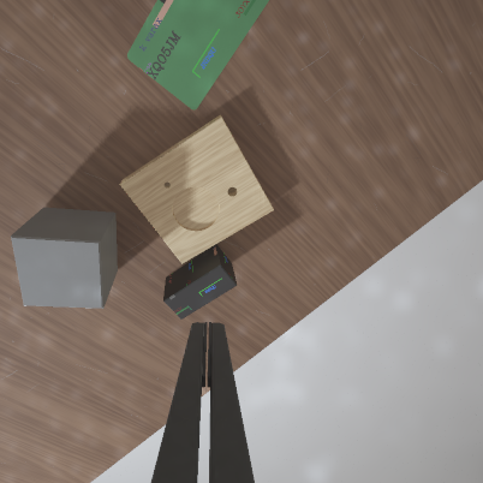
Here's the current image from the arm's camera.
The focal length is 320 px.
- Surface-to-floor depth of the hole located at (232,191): 0.9 centimeters
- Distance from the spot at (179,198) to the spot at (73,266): 8.7 centimeters
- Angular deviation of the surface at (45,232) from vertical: 1°
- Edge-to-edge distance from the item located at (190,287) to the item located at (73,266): 4.1 centimeters
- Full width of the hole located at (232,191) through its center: 0.7 centimeters
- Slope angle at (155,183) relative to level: 0°
